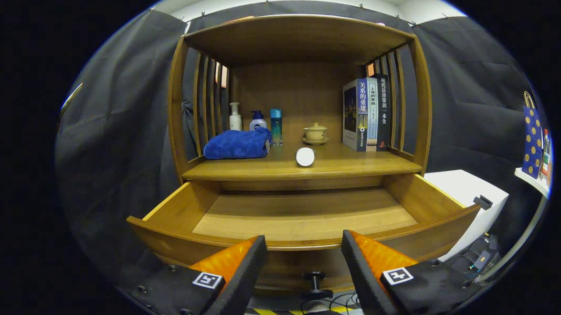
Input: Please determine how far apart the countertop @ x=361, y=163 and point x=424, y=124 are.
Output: 18 cm
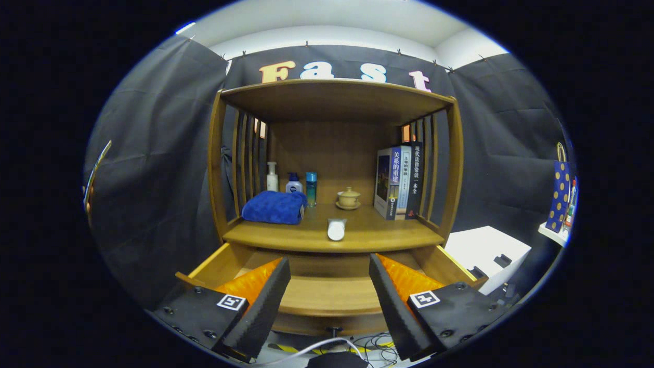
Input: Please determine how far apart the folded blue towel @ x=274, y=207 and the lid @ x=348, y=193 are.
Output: 27 cm
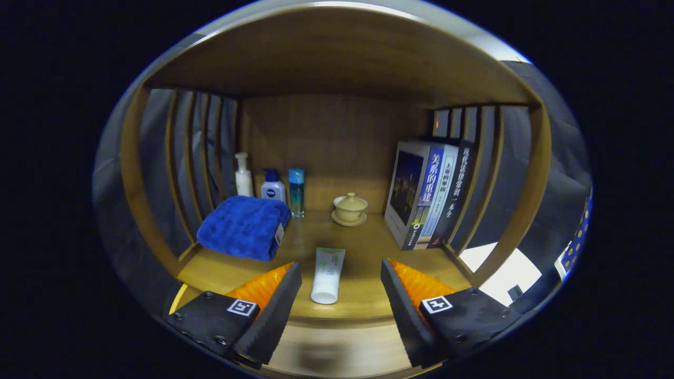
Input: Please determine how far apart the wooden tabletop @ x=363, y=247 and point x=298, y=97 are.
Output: 44 cm
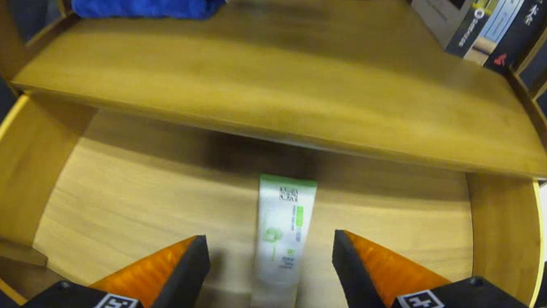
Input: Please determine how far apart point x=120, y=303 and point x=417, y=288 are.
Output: 10 cm
